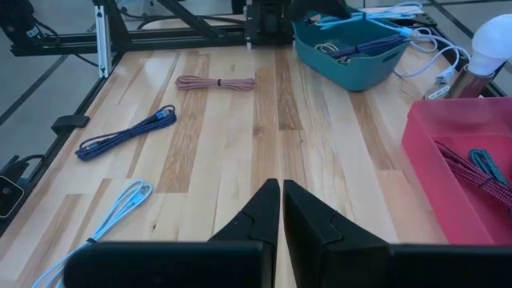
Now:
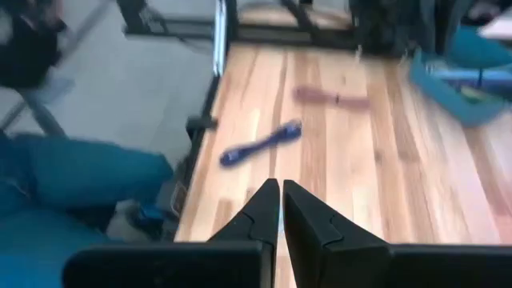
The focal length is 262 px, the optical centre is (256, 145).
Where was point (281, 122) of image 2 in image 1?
[156, 111]
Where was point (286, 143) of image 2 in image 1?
[159, 130]
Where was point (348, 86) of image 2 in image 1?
[236, 73]
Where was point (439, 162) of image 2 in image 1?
[321, 127]
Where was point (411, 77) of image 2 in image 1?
[297, 57]
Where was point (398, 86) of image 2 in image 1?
[287, 67]
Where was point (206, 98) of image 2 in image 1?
[85, 99]
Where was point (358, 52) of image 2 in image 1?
[249, 43]
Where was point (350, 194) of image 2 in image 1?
[220, 171]
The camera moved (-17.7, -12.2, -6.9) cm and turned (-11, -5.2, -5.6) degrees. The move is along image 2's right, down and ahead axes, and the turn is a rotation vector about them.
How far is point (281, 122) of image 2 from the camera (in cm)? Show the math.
Match in image 1: (156, 111)
Lens distortion: small
Without the rotation = (156, 111) rotated by (11, 5.2, 5.6) degrees = (185, 51)
Shift in x = 185 - 281 = -96 px
Pixels from centre = 185 - 256 = -71 px
Depth = (focal length * move right - pixels from centre * move ahead) / shift = (262 * (-17.7) - (-71) * (-6.9)) / (-96) = (-4637.4 - 489.9) / (-96) = -5127.3 / (-96) = 53.4 cm
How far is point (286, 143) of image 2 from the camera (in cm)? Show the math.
Match in image 1: (159, 130)
Lens distortion: small
Without the rotation = (159, 130) rotated by (11, 5.2, 5.6) degrees = (187, 71)
Shift in x = 187 - 286 = -99 px
Pixels from centre = 187 - 256 = -69 px
Depth = (focal length * move right - pixels from centre * move ahead) / shift = (262 * (-17.7) - (-69) * (-6.9)) / (-99) = (-4637.4 - 476.1) / (-99) = -5113.5 / (-99) = 51.7 cm
